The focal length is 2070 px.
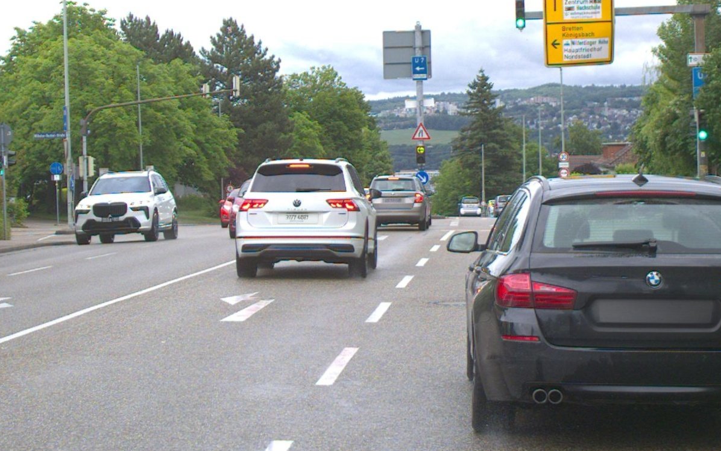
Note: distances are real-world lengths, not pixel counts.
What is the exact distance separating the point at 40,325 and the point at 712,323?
35.7 feet

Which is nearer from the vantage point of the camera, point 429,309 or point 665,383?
point 665,383

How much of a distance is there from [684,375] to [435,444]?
1.74 m

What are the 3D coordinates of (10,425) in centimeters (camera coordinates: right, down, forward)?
(-209, 119, 1228)

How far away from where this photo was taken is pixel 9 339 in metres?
18.5

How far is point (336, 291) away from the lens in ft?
83.7

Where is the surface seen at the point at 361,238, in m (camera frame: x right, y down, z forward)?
(0.01, 0.17, 27.75)

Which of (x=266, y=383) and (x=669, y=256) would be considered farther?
(x=266, y=383)

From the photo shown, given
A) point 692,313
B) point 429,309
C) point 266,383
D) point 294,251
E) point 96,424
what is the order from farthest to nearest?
1. point 294,251
2. point 429,309
3. point 266,383
4. point 96,424
5. point 692,313

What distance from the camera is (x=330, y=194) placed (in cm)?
2782

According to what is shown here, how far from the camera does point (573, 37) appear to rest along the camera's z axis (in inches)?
2321

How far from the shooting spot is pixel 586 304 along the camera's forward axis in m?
10.3

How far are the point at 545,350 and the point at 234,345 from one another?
25.3ft

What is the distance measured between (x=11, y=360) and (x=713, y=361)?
25.6 ft

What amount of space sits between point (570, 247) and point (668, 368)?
0.80 meters

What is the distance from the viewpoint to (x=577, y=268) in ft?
34.1

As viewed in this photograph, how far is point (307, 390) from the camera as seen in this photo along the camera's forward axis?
564 inches

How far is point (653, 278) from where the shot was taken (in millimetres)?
10288

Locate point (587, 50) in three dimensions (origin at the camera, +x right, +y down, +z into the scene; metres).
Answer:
(6.46, -4.95, 58.97)

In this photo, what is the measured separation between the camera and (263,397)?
44.9 ft

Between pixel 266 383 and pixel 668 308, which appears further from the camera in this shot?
pixel 266 383

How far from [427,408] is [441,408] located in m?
0.09

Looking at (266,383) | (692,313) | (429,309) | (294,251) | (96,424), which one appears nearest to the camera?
(692,313)
